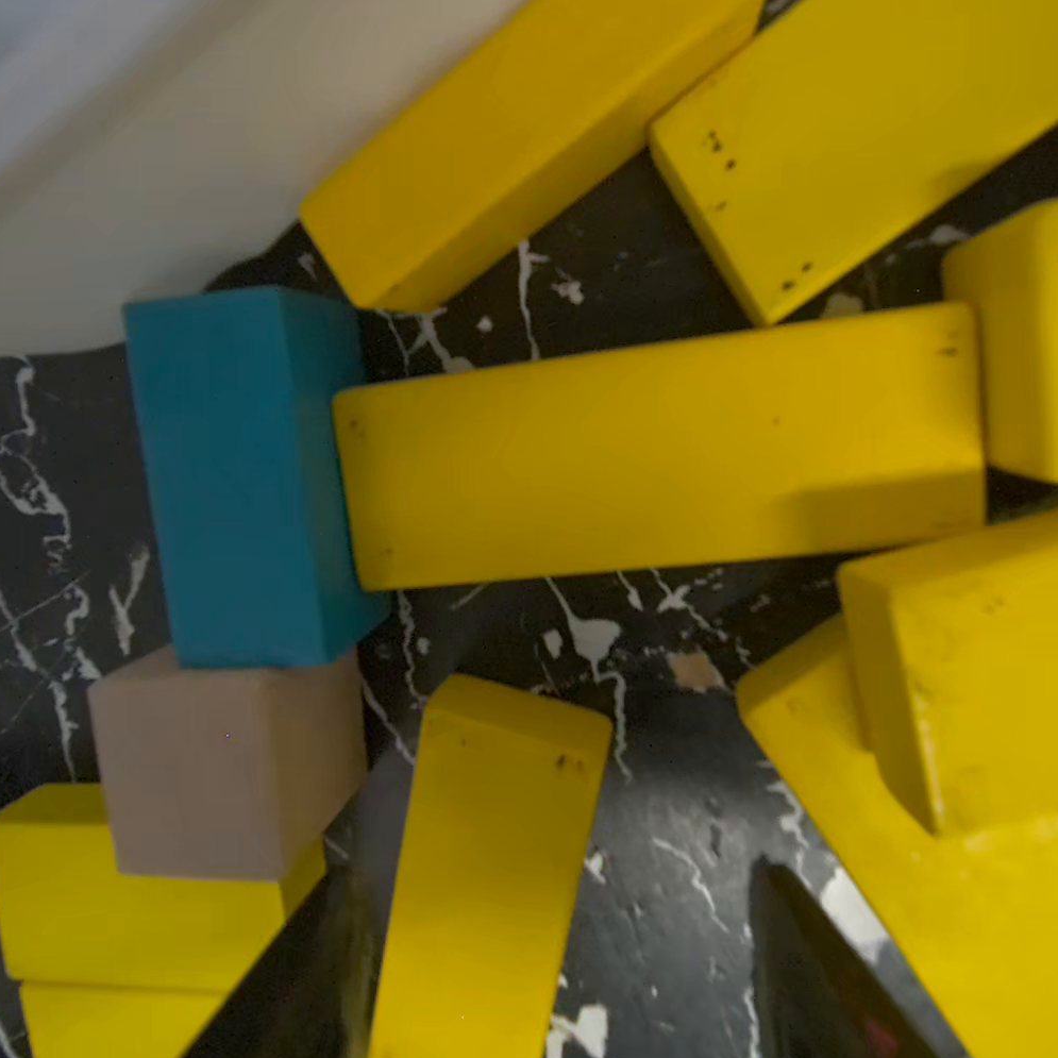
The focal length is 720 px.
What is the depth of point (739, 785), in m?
0.119
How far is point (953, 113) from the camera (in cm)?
8.6
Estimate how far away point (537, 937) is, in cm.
10.4
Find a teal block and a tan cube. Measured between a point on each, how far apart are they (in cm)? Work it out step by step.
Teal block: at (249, 474), depth ≈ 9.9 cm
Tan cube: at (223, 766), depth ≈ 10.2 cm
Difference in the image plane ≈ 3.9 cm
Depth difference = 10.2 - 9.9 = 0.3 cm
Distance = √(difference in the image plane² + depth difference²) = √(3.9² + 0.3²) = 3.9 cm
